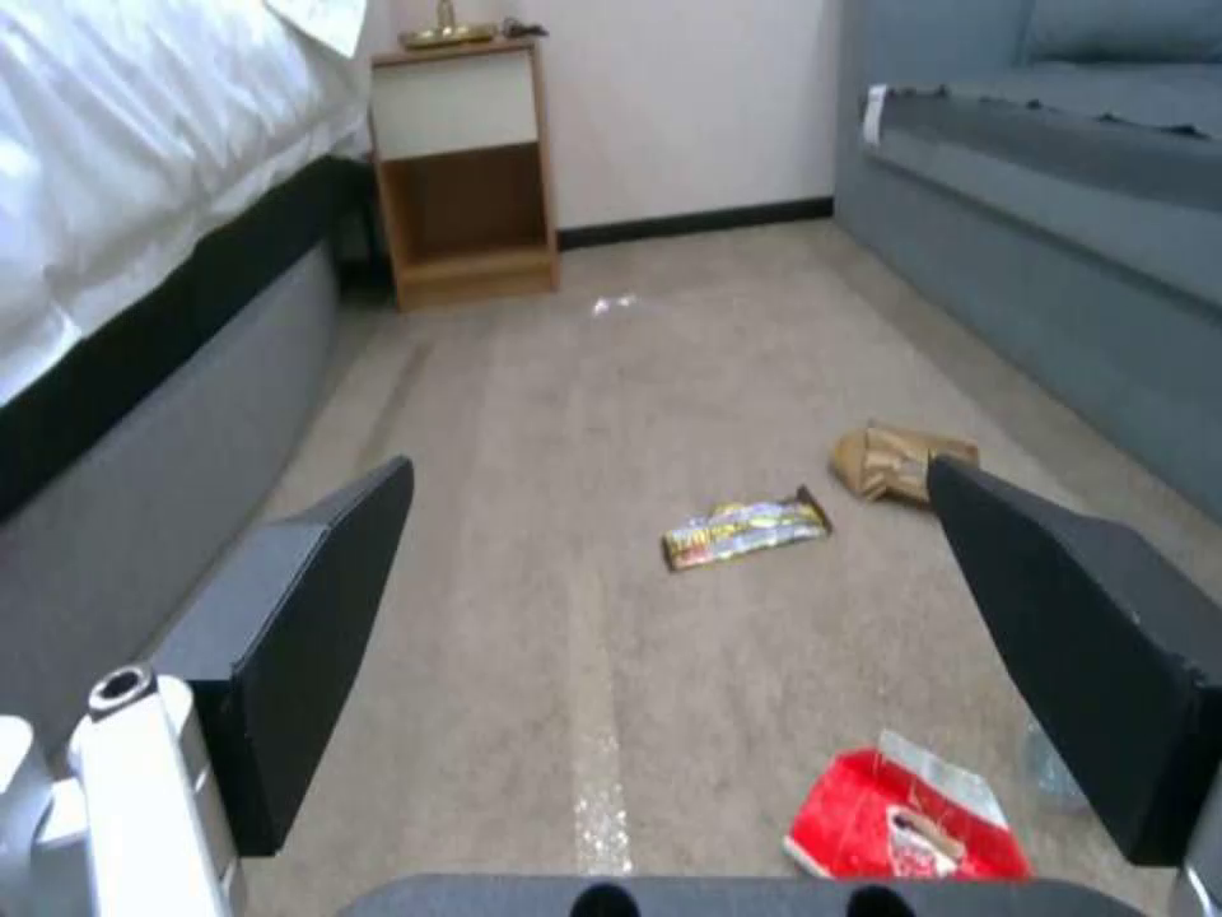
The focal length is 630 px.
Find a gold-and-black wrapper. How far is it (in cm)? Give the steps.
Location: (744, 529)
Endpoints: (664, 547), (822, 509)
Apparent size = sqrt((822 - 664)**2 + (547 - 509)**2) = 163 px
True size ~ 20.5 cm
Distance from the camera = focal length * true size / apparent size = 630 * 20.5 / 163 = 79.2 cm
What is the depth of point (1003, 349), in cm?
105.7
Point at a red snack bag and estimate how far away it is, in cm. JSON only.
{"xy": [906, 827], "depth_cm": 43.2}
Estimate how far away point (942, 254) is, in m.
1.214
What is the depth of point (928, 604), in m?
0.659
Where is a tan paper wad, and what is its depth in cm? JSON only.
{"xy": [896, 461], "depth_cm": 78.2}
